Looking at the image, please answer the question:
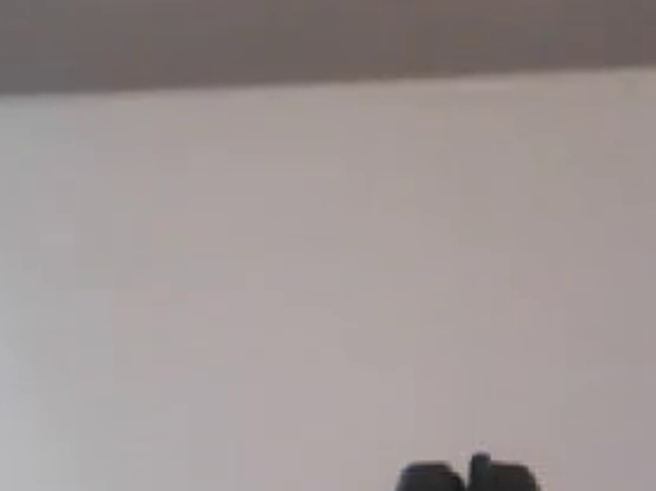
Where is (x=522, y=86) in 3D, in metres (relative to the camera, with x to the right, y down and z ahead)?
(0.121, -0.099, 0.711)

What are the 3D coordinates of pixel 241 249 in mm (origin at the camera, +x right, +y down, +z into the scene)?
(-44, 2, 611)

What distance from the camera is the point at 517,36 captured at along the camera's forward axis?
0.837 meters

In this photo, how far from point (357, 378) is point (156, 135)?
0.822 ft

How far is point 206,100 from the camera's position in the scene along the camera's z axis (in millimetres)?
737

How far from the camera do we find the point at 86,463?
1.658 ft

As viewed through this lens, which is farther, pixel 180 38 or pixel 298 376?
pixel 180 38

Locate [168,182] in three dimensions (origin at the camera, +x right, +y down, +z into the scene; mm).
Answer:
(-89, -35, 668)

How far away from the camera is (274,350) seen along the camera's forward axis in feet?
1.795

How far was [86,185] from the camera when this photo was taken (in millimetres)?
673

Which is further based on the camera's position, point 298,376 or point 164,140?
point 164,140

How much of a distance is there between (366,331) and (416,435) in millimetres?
71

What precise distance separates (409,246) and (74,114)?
0.255 meters

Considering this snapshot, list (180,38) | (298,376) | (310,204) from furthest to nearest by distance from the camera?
(180,38) > (310,204) > (298,376)

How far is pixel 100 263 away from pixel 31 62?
329 mm

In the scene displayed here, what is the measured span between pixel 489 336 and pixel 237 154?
0.217 metres

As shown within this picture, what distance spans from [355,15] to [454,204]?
26.5 centimetres

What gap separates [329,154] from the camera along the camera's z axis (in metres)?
0.674

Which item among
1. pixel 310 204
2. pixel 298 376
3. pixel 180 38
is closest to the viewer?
pixel 298 376

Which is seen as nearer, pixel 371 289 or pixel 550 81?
pixel 371 289

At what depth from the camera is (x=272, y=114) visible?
0.716 meters

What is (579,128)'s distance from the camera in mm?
666

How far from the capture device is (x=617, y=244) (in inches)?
22.75
